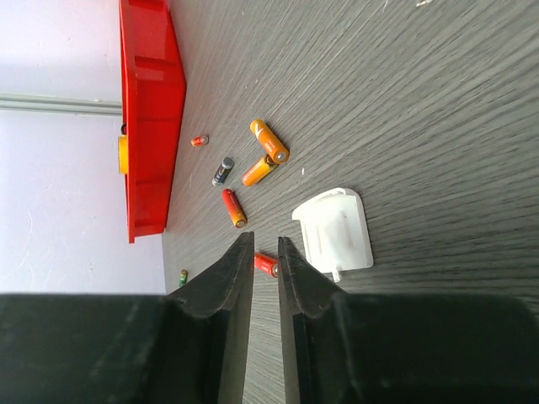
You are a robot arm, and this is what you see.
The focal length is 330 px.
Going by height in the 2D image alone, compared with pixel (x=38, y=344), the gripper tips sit higher.
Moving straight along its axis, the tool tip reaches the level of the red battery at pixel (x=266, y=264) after 2.1 centimetres.
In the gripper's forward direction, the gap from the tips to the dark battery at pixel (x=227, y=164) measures 12.4 centimetres.
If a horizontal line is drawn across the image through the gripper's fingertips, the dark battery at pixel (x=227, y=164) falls above it.
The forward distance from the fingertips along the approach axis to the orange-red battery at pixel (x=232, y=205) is 9.0 centimetres.
